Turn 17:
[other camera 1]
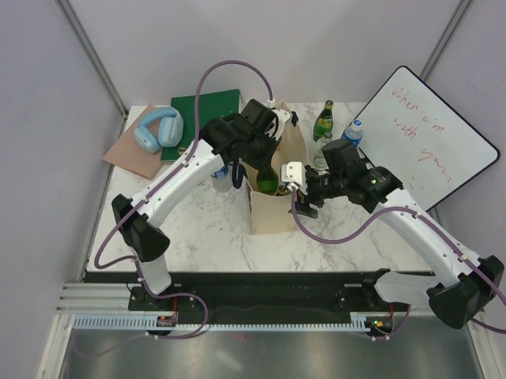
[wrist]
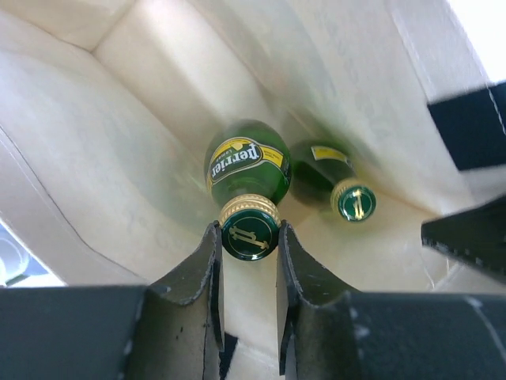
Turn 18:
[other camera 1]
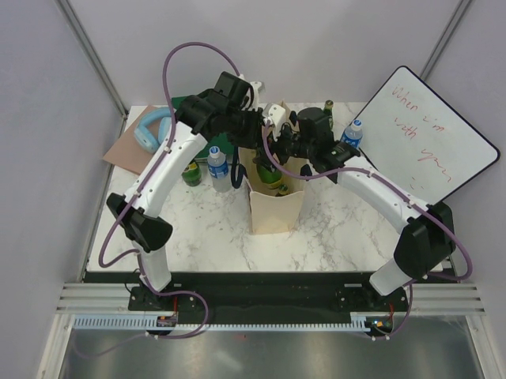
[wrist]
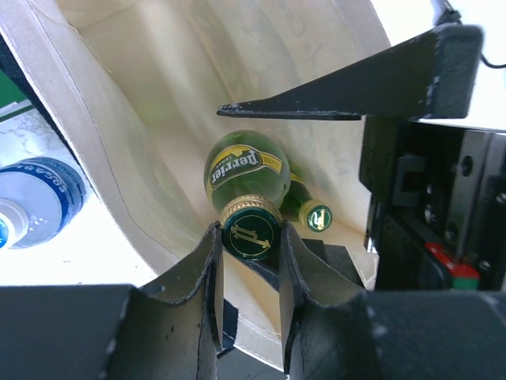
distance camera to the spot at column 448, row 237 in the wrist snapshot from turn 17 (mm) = 146
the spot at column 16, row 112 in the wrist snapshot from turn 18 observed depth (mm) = 334
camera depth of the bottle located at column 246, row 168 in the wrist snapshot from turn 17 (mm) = 186
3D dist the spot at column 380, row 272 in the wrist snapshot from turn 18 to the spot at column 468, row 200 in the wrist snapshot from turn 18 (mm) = 60
